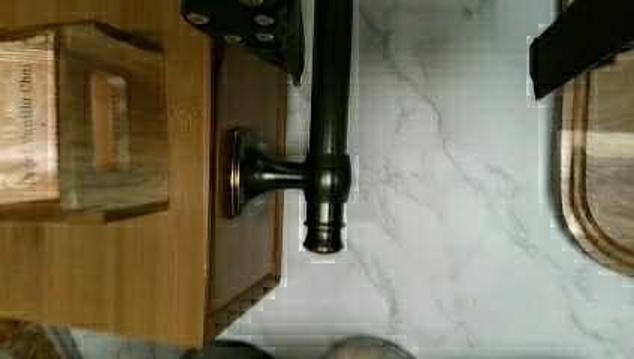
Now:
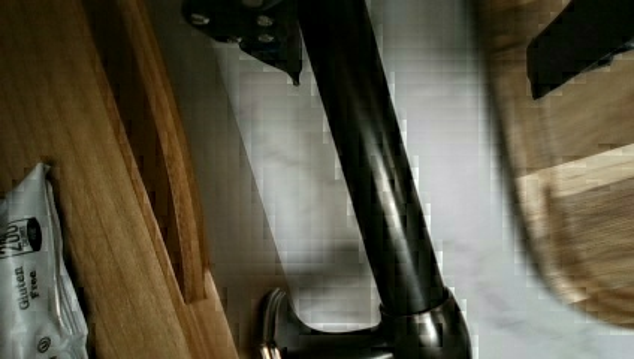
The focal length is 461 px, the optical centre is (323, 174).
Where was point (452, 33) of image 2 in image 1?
[544, 21]
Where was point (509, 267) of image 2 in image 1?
[534, 201]
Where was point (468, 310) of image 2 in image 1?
[494, 223]
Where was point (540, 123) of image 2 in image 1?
[586, 99]
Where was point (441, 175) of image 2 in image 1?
[505, 120]
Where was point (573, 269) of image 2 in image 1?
[580, 211]
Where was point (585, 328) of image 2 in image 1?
[581, 268]
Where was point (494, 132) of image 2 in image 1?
[553, 99]
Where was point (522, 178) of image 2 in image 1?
[562, 134]
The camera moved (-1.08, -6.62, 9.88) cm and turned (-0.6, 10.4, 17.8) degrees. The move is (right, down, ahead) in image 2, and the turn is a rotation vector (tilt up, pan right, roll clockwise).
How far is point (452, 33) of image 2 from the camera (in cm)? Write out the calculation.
In image 1: (544, 21)
Lens distortion: small
Without the rotation = (544, 21) rotated by (0.6, -10.4, -17.8) degrees = (397, -20)
Disparity in x = 397 − 452 = -55 px
Pixels from centre = 397 − 323 = 74 px
Depth = (focal length × move right − pixels from centre × move ahead) ÷ disparity = (461 × (-1.08) − 74 × 9.88) ÷ (-55) = (-497.88 − 731.12) ÷ (-55) = -1229 ÷ (-55) = 22.3 cm
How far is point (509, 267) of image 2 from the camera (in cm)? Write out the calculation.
In image 1: (534, 201)
Lens distortion: small
Without the rotation = (534, 201) rotated by (0.6, -10.4, -17.8) degrees = (438, 145)
Disparity in y = 145 − 267 = -122 px
Pixels from centre = 145 − 174 = -29 px
Depth = (focal length × move down − pixels from centre × move ahead) ÷ disparity = (461 × (-6.62) − (-29) × 9.88) ÷ (-122) = (-3051.82 − (-286.52)) ÷ (-122) = -2765.3 ÷ (-122) = 22.7 cm
